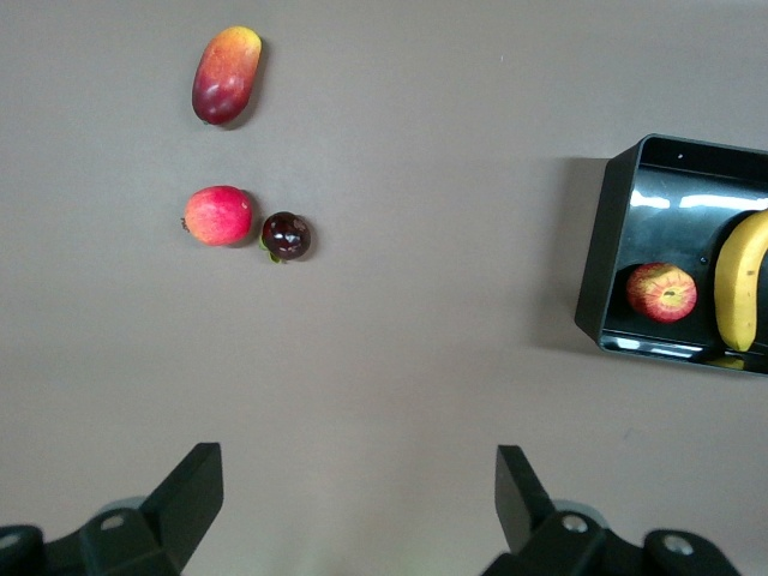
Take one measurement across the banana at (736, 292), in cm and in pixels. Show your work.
Physical span ~ 16.3 cm
Edges: (729, 346), (747, 218)
Span in pixels = sqrt((747 - 729)**2 + (346 - 218)**2) = 129 px
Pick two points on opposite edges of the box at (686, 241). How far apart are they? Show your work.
Physical span ~ 27.7 cm
Edges: (668, 359), (702, 143)
Span in pixels = sqrt((702 - 668)**2 + (359 - 143)**2) = 219 px
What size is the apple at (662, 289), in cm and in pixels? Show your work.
Physical span ~ 6.8 cm
Edges: (649, 317), (675, 265)
Span in pixels = sqrt((675 - 649)**2 + (317 - 265)**2) = 58 px
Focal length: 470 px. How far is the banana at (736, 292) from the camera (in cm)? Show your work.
Depth = focal length * physical span / span in pixels = 470 * 16.3 / 129 = 59.4 cm
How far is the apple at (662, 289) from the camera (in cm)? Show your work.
Depth = focal length * physical span / span in pixels = 470 * 6.8 / 58 = 55.1 cm
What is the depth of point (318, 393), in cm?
64.5
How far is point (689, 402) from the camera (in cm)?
63.0
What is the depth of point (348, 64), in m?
0.587
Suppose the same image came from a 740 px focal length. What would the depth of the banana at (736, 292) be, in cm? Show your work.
Depth = focal length * physical span / span in pixels = 740 * 16.3 / 129 = 93.5 cm
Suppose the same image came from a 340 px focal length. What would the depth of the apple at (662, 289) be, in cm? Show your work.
Depth = focal length * physical span / span in pixels = 340 * 6.8 / 58 = 39.9 cm
